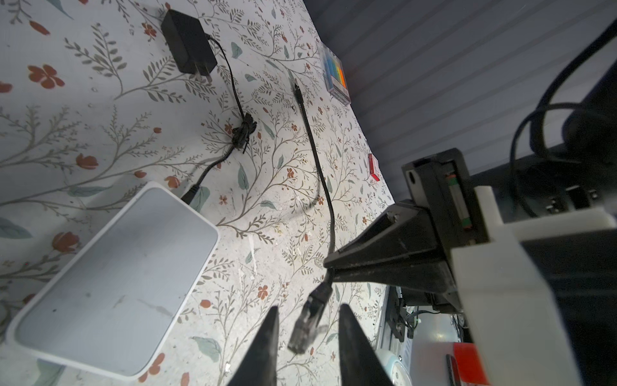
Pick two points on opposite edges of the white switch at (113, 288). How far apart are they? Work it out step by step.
Actual span ~ 7.2 cm
Opposite edges: (77, 253), (165, 339)
Apparent span = sqrt((165 - 77)**2 + (339 - 253)**2) = 123 px
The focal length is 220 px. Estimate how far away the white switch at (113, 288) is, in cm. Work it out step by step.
Depth = focal length * actual span / apparent span = 220 * 7.2 / 123 = 12.9 cm
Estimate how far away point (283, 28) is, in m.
0.45
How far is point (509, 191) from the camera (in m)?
0.14
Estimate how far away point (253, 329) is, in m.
0.21
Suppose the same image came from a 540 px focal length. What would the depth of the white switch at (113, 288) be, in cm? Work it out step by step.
Depth = focal length * actual span / apparent span = 540 * 7.2 / 123 = 31.6 cm
